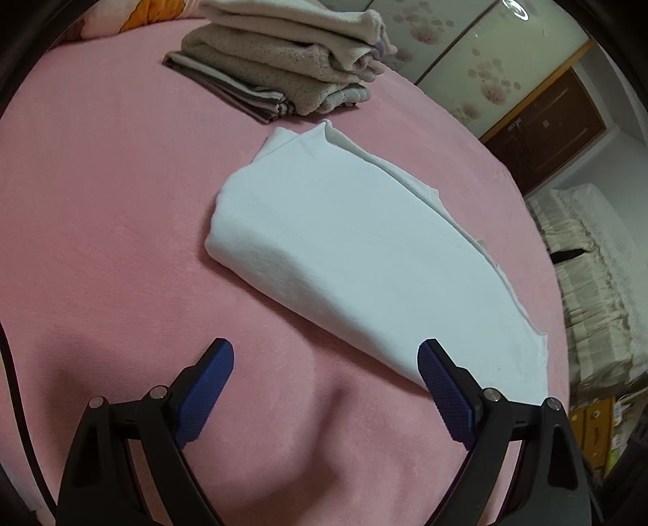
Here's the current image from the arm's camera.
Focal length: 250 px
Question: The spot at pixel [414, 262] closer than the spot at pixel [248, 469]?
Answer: no

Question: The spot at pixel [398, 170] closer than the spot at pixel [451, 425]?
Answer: no

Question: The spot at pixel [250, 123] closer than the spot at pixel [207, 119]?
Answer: no

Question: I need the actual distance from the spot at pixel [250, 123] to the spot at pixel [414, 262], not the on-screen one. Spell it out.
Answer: twenty-two centimetres

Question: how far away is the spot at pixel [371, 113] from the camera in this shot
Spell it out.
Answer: thirty-eight centimetres

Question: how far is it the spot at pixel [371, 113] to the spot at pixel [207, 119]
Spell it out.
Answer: thirty-one centimetres

